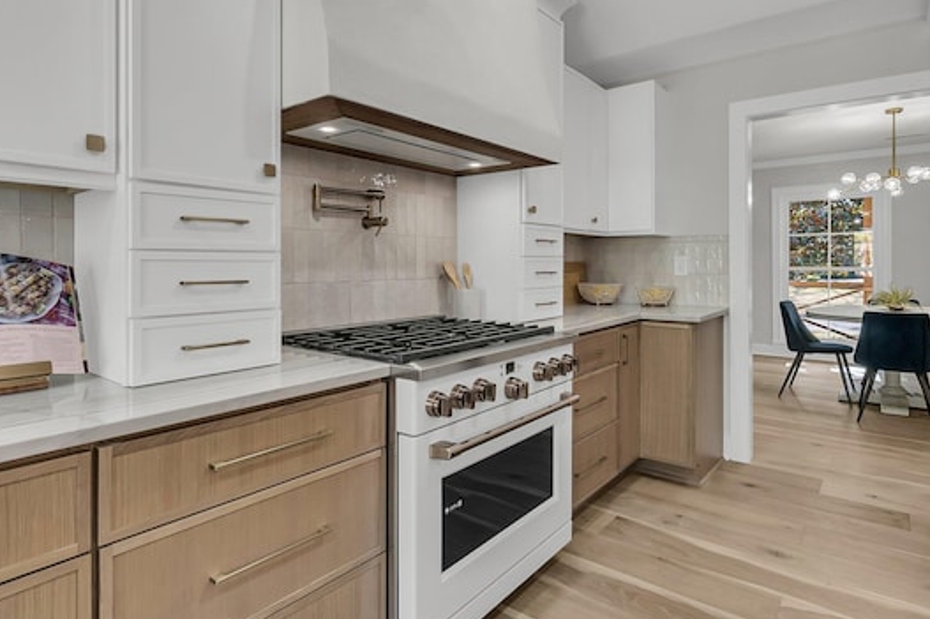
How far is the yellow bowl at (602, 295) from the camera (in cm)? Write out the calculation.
Opposite edges: (577, 287), (622, 289)
Real size ≈ 28.3 cm
Size in the image = √((622 − 577)² + (289 − 287)²) = 45 px
Focal length ≈ 580 px
Depth = focal length × real size / size in the image = 580 × 28.3 / 45 = 364.8 cm
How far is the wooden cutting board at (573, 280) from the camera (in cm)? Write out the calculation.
Opposite edges: (575, 261), (575, 305)
Real size ≈ 28.1 cm
Size in the image = 305 − 261 = 44 px
Depth = focal length × real size / size in the image = 580 × 28.1 / 44 = 370.4 cm
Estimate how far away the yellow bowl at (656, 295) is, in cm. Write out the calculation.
Opposite edges: (638, 295), (673, 295)
Real size ≈ 21.5 cm
Size in the image = 673 − 638 = 35 px
Depth = focal length × real size / size in the image = 580 × 21.5 / 35 = 356.3 cm
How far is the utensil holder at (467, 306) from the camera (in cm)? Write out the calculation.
Opposite edges: (446, 304), (483, 304)
Real size ≈ 16.7 cm
Size in the image = 483 − 446 = 37 px
Depth = focal length × real size / size in the image = 580 × 16.7 / 37 = 261.8 cm
